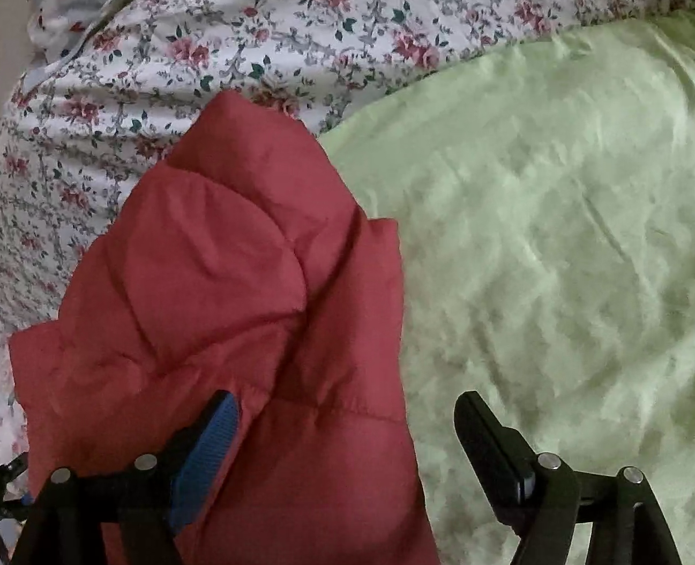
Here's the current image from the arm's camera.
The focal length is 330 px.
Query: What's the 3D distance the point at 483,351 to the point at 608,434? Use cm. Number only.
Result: 7.2
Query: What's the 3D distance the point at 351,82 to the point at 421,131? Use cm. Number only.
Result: 9.6
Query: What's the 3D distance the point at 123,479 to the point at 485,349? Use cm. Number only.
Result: 15.0
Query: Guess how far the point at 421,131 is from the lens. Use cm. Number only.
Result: 24.7
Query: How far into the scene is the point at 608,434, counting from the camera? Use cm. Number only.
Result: 8.9
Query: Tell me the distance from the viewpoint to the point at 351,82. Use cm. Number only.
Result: 27.9
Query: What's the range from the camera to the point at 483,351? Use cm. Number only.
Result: 14.3
